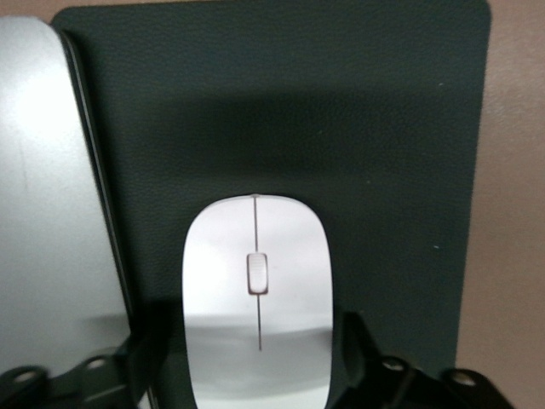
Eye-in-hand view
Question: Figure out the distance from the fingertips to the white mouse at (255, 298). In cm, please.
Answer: approx. 4.5 cm

